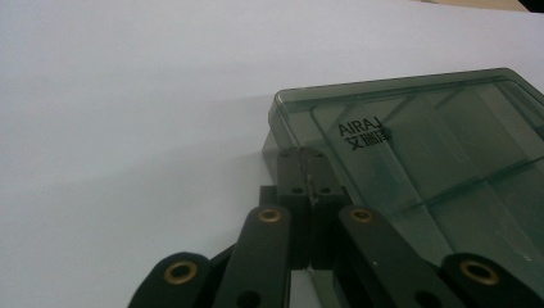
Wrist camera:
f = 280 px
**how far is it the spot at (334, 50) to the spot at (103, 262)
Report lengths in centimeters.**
About 21.8 centimeters

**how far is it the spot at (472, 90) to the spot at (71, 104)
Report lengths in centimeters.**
About 24.9 centimeters

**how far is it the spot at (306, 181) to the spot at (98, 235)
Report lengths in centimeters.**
About 9.9 centimeters

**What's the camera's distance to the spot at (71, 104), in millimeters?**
About 149 millimeters

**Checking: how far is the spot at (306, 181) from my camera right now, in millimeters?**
About 88 millimeters

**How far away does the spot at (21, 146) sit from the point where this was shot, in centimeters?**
About 13.2 centimeters

